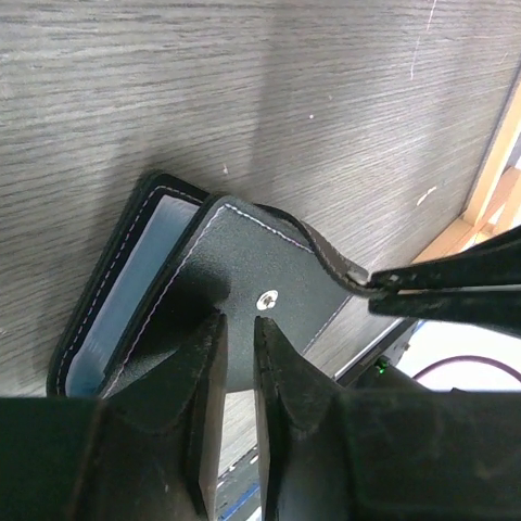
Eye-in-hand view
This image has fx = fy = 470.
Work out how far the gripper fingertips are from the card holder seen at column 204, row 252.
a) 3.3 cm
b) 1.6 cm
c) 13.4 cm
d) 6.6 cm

a

